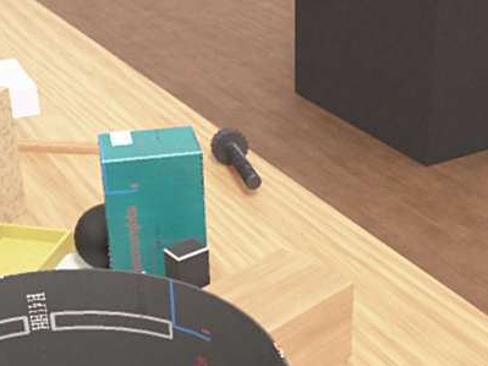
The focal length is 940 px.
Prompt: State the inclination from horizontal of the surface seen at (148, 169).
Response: Roughly 90°

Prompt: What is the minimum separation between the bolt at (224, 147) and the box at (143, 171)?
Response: Roughly 10.5 centimetres

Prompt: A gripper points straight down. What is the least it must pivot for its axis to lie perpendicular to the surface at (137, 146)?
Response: Roughly 0°

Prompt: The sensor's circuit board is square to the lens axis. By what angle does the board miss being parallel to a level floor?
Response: Roughly 64°

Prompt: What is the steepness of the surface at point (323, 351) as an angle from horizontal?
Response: Roughly 90°

